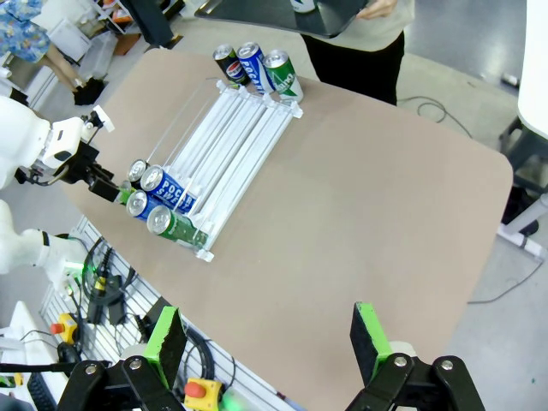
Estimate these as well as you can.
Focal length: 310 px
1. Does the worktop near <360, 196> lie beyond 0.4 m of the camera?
yep
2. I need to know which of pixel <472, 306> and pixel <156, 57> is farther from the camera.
Pixel <472, 306> is deeper.
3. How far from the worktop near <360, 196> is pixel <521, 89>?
It's about 0.492 m.
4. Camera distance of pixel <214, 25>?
Looks like 2.314 m.
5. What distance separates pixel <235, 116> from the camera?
The camera is 0.709 m from pixel <235, 116>.
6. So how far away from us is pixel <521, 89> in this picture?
It's 0.523 m away.
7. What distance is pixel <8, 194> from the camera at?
That's 2.787 m.
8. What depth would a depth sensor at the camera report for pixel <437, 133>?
Roughly 0.550 m from the viewpoint.
